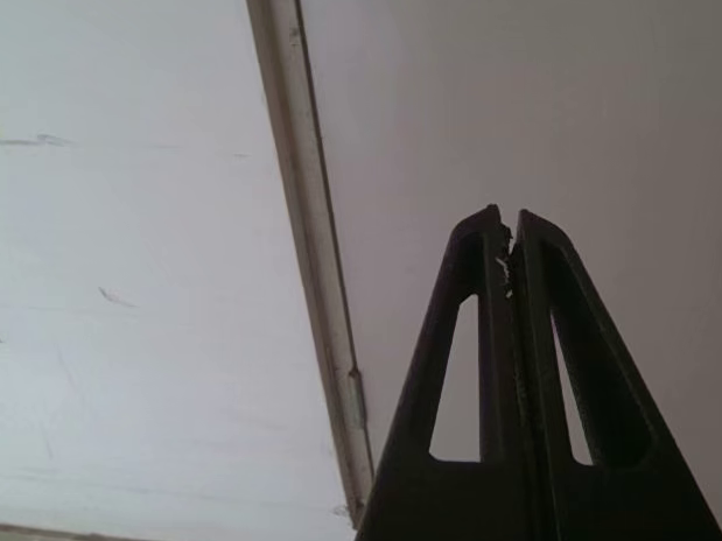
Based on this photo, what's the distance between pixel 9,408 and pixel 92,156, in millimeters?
487 millimeters
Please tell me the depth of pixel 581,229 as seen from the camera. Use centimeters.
73.0 centimeters
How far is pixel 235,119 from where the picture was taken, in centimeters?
71.2 centimeters
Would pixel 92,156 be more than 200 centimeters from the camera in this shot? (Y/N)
N
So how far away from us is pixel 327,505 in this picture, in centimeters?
109.7 centimeters
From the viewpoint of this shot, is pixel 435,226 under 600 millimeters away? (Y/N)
N
